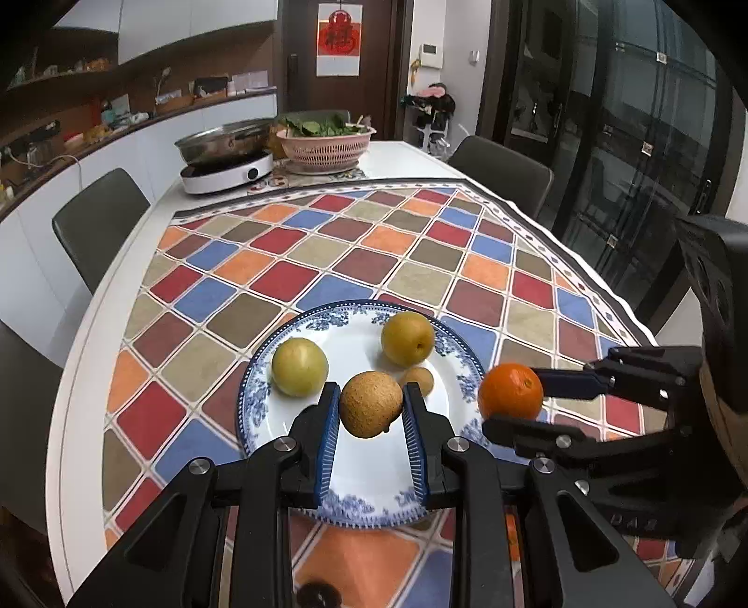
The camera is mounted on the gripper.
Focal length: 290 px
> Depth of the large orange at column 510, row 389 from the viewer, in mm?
about 129mm
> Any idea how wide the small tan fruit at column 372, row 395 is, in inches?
about 0.9in
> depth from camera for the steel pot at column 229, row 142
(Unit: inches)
about 19.1in
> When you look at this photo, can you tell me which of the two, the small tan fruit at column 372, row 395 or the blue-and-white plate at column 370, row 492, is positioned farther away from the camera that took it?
the blue-and-white plate
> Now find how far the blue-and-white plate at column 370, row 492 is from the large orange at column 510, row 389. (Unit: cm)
about 12.5cm
